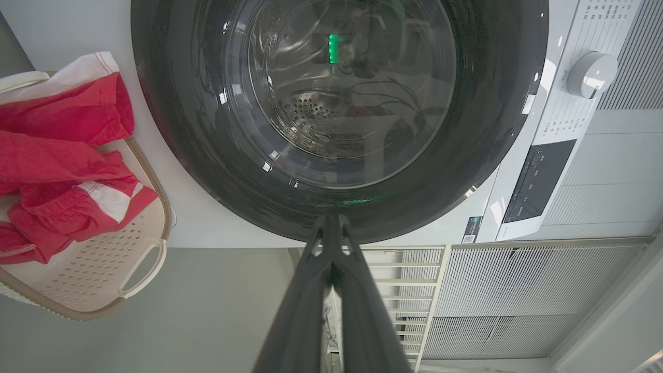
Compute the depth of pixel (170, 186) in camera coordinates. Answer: Maybe 17.1 in.
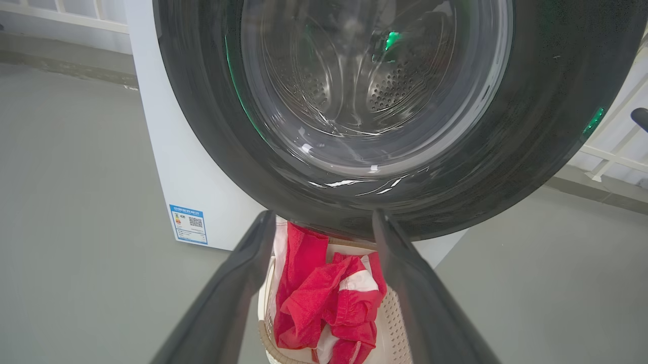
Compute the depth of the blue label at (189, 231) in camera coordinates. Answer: Maybe 19.7 in.
